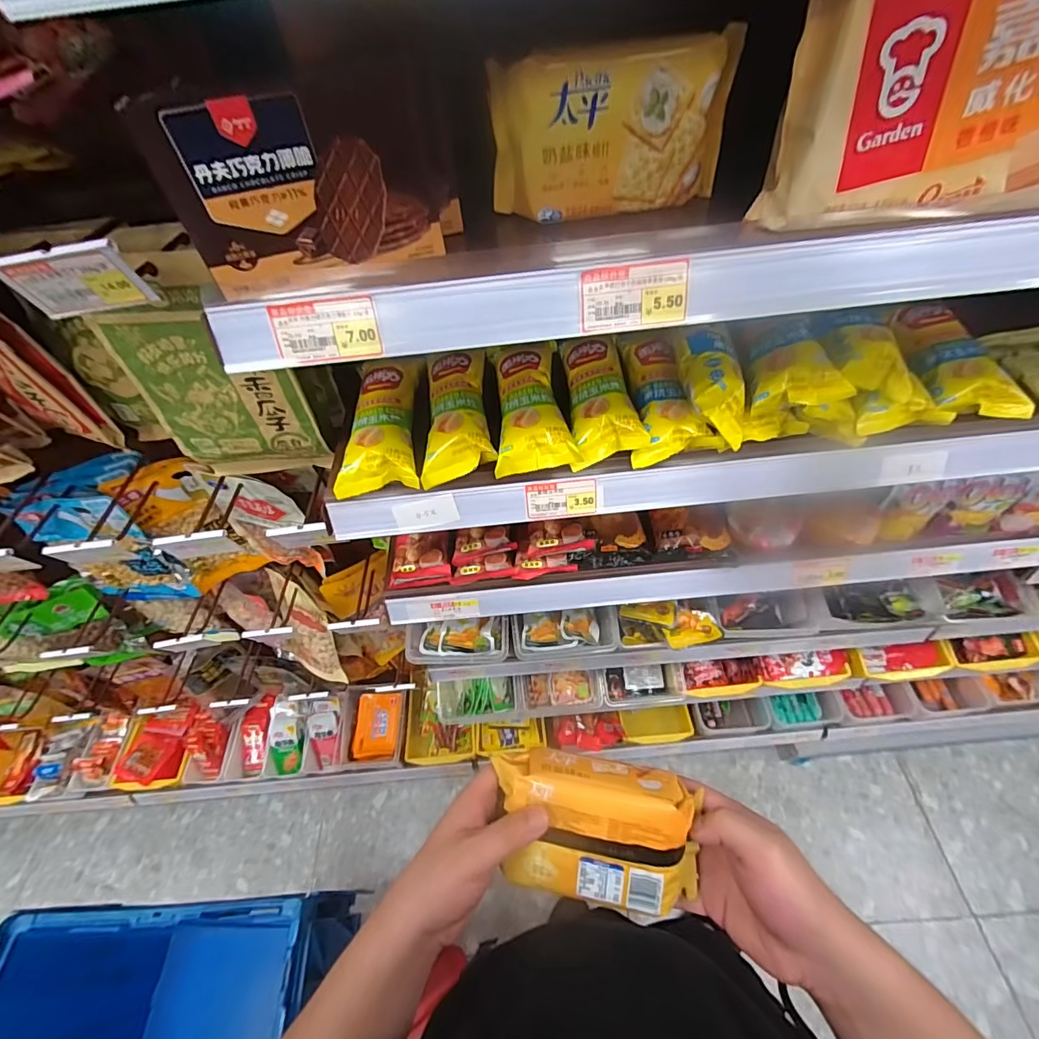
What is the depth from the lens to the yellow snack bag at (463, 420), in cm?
49.9
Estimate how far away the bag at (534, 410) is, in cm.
49.5
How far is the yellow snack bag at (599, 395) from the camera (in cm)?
49.5
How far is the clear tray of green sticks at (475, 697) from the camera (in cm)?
98.7
